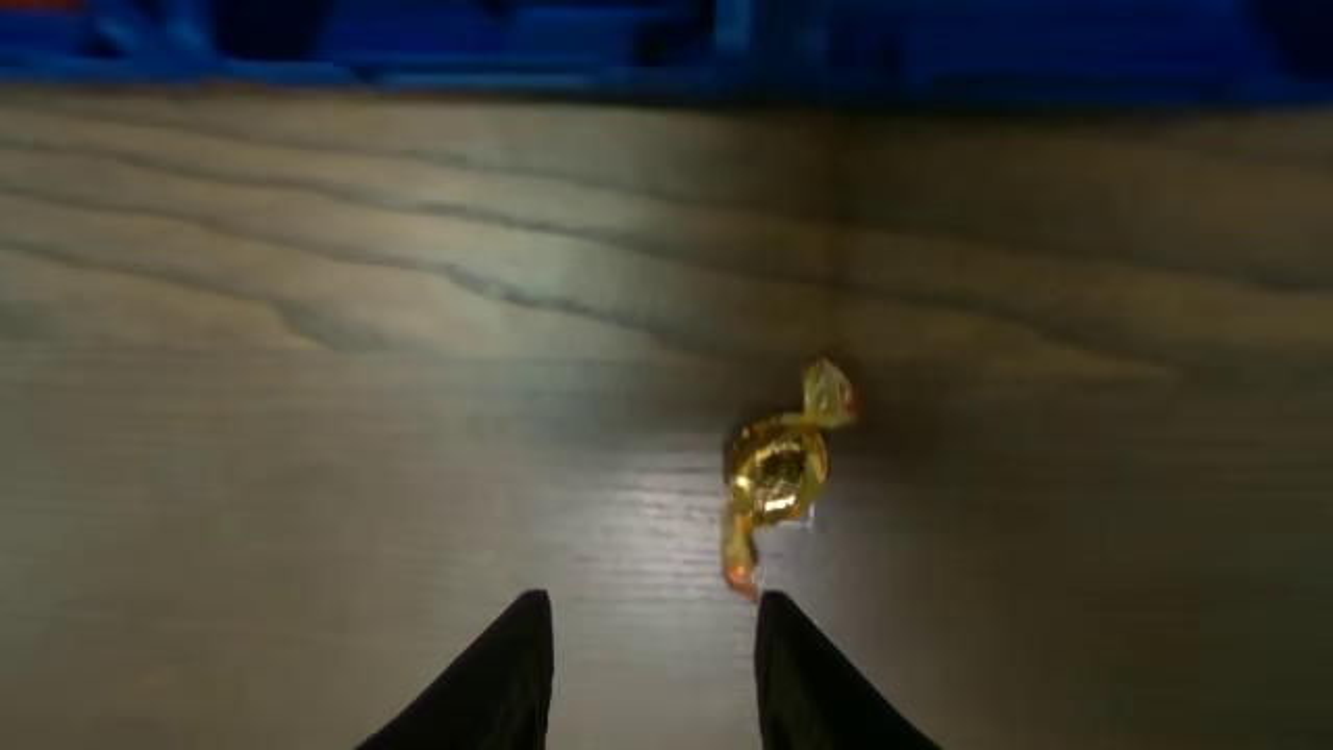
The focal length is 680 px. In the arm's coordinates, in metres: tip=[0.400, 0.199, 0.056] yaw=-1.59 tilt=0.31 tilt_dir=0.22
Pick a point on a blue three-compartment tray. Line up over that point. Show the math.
Blue three-compartment tray: at (1098, 53)
Going straight down, the gripper lands at: (688, 452)
Error right in the picture ≈ 0.070 m
Error up in the picture ≈ 0.083 m
Picture right, in the arm's axes = (cos(yaw), sin(yaw)) = (cos(-1.59), sin(-1.59)) = (-0.019, -1.000)
Picture up, in the arm's axes = (-sin(yaw), cos(yaw)) = (1.000, -0.019)
Move = error right × picture right + error up × picture up = 0.070 × (-0.019, -1.000) + 0.083 × (1.000, -0.019) = (0.082, -0.072) m
Goal = tip + move = (0.400, 0.199) + (0.082, -0.072) = (0.482, 0.127) m
Length of the move = √(0.082² + (-0.072)²) = 0.109 m
Lined up to begin with (within 0.02 m)? 0.109 ≥ 0.02, so no
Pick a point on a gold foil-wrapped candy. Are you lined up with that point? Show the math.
Gold foil-wrapped candy: at (775, 451)
Going straight down, the gripper lands at: (688, 452)
Error right in the picture ≈ 0.020 m
Error up in the picture ≈ 0.004 m
Picture right, in the arm's axes = (cos(yaw), sin(yaw)) = (cos(-1.59), sin(-1.59)) = (-0.019, -1.000)
Picture up, in the arm's axes = (-sin(yaw), cos(yaw)) = (1.000, -0.019)
Move = error right × picture right + error up × picture up = 0.020 × (-0.019, -1.000) + 0.004 × (1.000, -0.019) = (0.004, -0.020) m
Goal = tip + move = (0.400, 0.199) + (0.004, -0.020) = (0.404, 0.179) m
Length of the move = √(0.004² + (-0.020)²) = 0.02040 m
Lined up (within 0.02 m)? 0.02040 ≥ 0.02, so no
